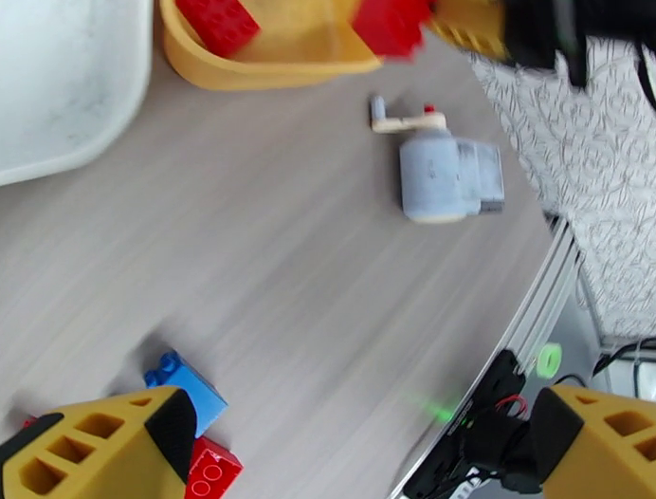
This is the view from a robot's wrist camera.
What is the distance between the camera and the small red lego at x=207, y=473?
9 inches
Estimate depth: the spot at pixel x=51, y=235.
8 inches
Estimate how far from the lens the counter at x=292, y=263 is.
11 inches
What depth would a depth sensor at the camera report for the spot at pixel x=479, y=497?
16 inches
